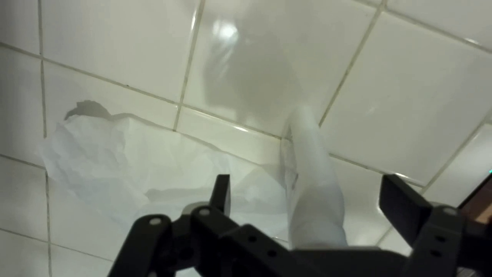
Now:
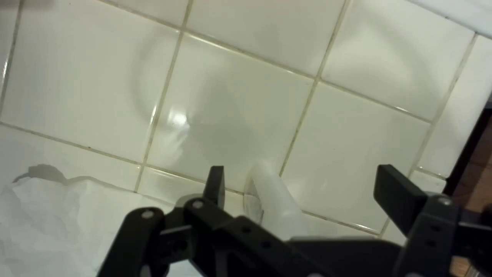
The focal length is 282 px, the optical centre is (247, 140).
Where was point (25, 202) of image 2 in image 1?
[79, 134]
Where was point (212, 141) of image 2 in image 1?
[250, 82]
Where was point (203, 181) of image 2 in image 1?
[239, 123]
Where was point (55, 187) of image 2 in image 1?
[102, 122]
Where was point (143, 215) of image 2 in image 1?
on the gripper
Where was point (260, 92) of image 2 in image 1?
[307, 26]
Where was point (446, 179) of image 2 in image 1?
out of view
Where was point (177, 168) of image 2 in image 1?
[214, 109]
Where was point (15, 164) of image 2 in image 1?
[64, 100]
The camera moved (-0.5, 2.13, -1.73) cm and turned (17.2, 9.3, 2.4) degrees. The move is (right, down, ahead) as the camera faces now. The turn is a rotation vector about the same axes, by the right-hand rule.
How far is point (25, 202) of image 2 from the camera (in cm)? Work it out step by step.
Match in image 1: (79, 134)
Lens distortion: small
With the camera's turn undone = (79, 134) rotated by (-17.2, -9.3, -2.4) degrees = (1, 235)
Parallax in y = 235 - 202 = 33 px
Pixels from centre = 235 - 140 = 95 px
Depth = (focal length · move down - pixels from centre · move ahead) / parallax = (282 · 2.13 - 95 · (-1.73)) / 33 = (600.66 - (-164.35)) / 33 = 765.01 / 33 = 23.2 cm
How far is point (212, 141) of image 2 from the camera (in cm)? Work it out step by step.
Match in image 1: (250, 82)
Lens distortion: small
With the camera's turn undone = (250, 82) rotated by (-17.2, -9.3, -2.4) degrees = (203, 168)
Parallax in y = 168 - 141 = 27 px
Pixels from centre = 168 - 140 = 28 px
Depth = (focal length · move down - pixels from centre · move ahead) / parallax = (282 · 2.13 - 28 · (-1.73)) / 27 = (600.66 - (-48.44)) / 27 = 649.1 / 27 = 24.0 cm
